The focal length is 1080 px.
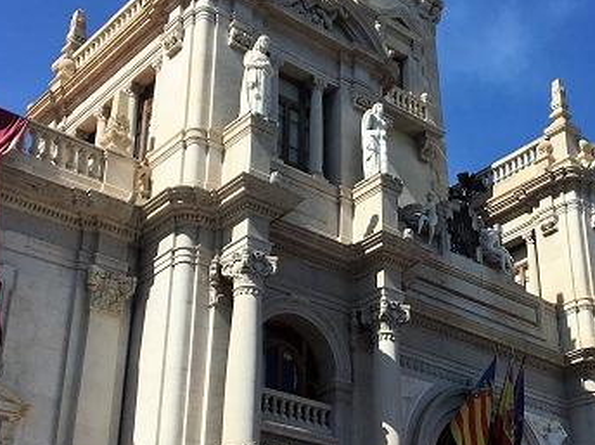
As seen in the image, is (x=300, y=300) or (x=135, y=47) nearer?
(x=300, y=300)

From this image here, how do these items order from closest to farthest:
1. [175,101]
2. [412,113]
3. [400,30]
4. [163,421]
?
[163,421]
[175,101]
[412,113]
[400,30]

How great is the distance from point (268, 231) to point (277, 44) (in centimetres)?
703

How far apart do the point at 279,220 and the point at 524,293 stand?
33.4 feet

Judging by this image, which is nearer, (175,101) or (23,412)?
(23,412)

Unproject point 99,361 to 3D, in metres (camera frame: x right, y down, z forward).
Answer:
(-4.30, 3.04, 24.22)

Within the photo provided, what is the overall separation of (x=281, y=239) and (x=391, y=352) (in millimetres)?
3770

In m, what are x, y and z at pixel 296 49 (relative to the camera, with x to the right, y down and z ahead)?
(0.01, -4.80, 30.31)

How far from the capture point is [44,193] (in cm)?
2478

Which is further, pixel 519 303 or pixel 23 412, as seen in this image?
pixel 519 303

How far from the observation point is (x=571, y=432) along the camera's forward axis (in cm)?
3134

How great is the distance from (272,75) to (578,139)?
1444 centimetres

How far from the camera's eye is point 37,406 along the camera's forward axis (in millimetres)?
23147

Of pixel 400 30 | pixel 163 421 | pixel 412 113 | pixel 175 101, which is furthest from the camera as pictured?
pixel 400 30

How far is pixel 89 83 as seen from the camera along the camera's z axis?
106ft

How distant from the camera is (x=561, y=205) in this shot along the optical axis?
1407 inches

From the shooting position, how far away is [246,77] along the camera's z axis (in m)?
26.6

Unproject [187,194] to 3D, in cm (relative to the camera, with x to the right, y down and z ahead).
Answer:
(-243, -61, 2467)

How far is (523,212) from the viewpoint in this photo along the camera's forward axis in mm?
37155

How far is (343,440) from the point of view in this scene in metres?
25.2

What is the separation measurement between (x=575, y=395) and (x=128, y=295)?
46.7ft

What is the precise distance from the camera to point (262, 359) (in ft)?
77.8

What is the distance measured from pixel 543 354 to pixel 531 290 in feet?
15.3
